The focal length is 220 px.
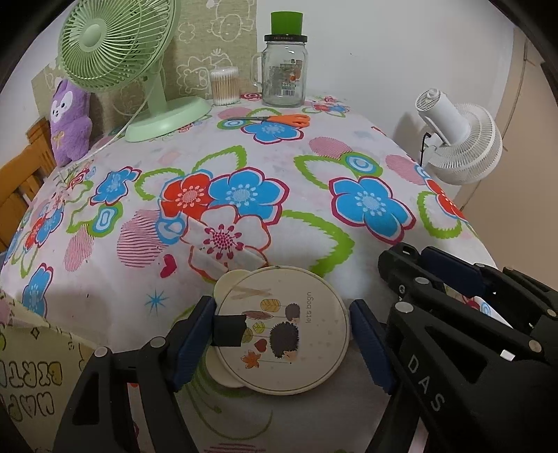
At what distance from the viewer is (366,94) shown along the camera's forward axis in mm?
443

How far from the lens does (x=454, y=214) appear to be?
0.176m

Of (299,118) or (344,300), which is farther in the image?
(299,118)

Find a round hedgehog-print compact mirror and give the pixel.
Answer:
(284, 329)

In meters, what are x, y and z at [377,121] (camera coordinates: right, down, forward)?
(0.288, -0.365, 0.518)

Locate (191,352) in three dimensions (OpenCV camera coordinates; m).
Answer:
(-0.037, 0.045, 0.075)

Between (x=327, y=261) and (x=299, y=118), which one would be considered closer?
(x=327, y=261)

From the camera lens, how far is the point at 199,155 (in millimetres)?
219

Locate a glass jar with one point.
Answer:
(284, 71)

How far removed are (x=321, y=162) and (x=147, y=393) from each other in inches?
8.89

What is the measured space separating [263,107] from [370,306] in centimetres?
35.0

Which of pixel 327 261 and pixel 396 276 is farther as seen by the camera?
pixel 327 261

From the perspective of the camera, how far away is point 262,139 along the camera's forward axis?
9.41 inches

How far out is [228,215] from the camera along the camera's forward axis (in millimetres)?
163

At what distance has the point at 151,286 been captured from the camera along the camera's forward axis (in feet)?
0.408

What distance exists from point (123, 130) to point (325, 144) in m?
0.361

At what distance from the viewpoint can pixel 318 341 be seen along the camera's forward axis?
0.329ft

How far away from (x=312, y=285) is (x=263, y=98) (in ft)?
1.150

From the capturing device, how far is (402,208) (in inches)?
6.85
